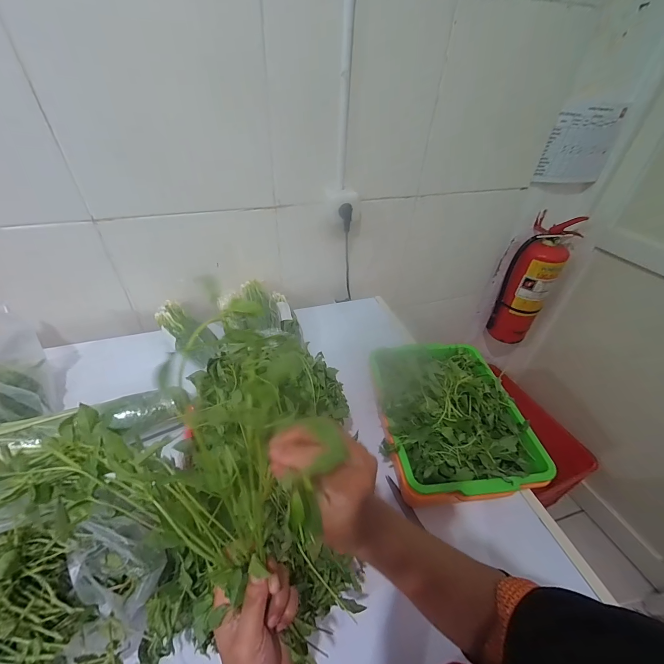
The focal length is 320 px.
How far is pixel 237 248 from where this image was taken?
2.735 ft

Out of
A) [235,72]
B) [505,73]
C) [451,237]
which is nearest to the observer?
[235,72]

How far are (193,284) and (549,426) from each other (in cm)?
142.5

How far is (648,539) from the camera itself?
3.606ft

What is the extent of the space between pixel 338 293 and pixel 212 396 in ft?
1.901

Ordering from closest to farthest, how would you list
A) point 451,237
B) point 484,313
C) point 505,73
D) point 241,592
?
point 241,592 → point 505,73 → point 451,237 → point 484,313

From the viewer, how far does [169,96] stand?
62.0 centimetres

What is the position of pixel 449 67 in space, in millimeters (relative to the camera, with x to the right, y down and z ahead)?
(270, -611, 733)

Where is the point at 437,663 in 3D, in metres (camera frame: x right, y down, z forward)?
(0.130, 0.409, 0.392)

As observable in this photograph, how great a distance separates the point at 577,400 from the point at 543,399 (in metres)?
0.148

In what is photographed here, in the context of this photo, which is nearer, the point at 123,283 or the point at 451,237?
the point at 123,283

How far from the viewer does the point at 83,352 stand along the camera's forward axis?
75.7 centimetres

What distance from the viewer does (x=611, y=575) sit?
1199 millimetres

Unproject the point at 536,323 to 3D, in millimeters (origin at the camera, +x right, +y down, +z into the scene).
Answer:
(918, -40, 1425)

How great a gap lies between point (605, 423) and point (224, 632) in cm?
170.4

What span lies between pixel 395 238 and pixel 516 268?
21.80 inches

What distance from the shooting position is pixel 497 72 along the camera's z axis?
0.813 m

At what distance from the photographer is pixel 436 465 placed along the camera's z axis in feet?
1.595

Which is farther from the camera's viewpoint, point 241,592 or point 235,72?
point 235,72

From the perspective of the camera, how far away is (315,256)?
0.888 m

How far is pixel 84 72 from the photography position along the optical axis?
21.87 inches

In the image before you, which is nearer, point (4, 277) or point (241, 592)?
point (241, 592)

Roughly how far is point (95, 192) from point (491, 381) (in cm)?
87.9
